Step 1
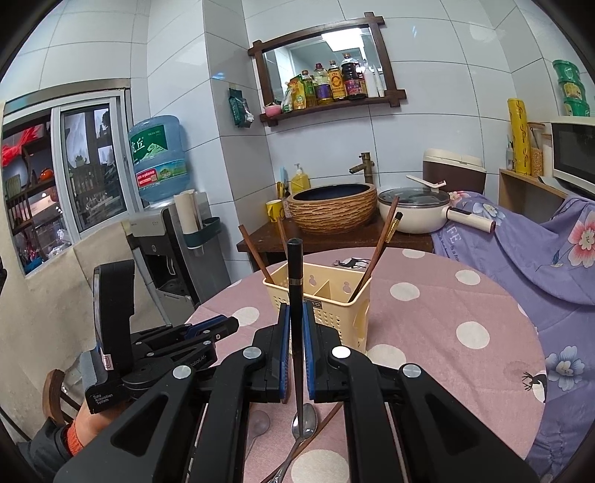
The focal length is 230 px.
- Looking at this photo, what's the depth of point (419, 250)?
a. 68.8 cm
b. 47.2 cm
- a
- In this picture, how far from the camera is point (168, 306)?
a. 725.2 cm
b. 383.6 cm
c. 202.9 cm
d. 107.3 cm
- d
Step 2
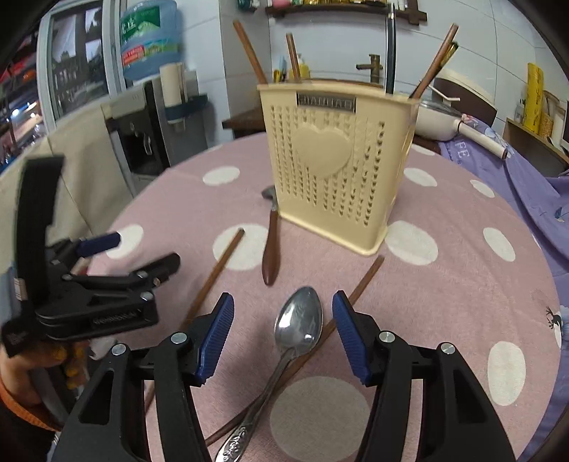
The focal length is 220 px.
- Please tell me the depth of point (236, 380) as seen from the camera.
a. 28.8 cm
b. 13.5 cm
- b
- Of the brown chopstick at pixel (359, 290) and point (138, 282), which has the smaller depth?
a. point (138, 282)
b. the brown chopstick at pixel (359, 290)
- a
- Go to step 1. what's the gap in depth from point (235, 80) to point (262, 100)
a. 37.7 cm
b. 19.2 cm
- b
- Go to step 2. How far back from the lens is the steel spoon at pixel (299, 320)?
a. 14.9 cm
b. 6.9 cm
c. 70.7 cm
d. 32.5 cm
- a
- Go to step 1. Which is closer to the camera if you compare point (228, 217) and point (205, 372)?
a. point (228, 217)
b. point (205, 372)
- b
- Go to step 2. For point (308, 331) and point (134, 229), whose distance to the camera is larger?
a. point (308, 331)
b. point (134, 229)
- b
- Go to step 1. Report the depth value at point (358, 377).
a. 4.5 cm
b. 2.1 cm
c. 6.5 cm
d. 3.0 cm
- c
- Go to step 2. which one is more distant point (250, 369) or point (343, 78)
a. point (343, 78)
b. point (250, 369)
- a
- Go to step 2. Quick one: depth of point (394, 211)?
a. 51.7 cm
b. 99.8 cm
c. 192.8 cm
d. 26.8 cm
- d
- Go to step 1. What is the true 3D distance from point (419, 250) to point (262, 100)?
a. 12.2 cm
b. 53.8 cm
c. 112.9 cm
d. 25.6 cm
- c
